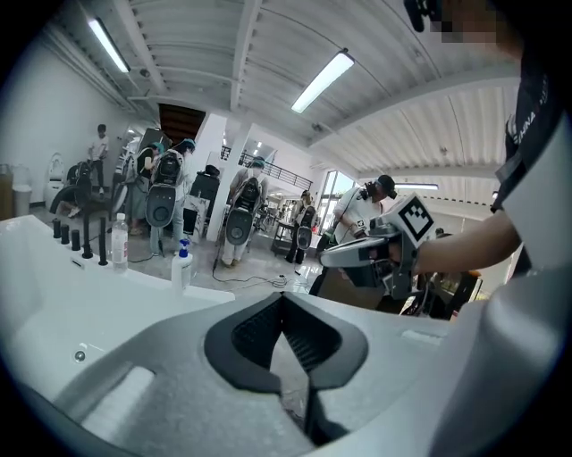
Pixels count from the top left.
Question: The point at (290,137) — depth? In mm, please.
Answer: approx. 2757 millimetres

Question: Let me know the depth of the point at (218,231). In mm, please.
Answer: approx. 2626 millimetres

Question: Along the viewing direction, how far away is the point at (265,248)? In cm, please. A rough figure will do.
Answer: approx. 325 centimetres

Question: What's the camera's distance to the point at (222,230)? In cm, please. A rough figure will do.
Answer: approx. 283 centimetres

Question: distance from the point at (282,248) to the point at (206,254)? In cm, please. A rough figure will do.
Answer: approx. 170 centimetres

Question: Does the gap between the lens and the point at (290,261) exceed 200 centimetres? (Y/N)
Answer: Y

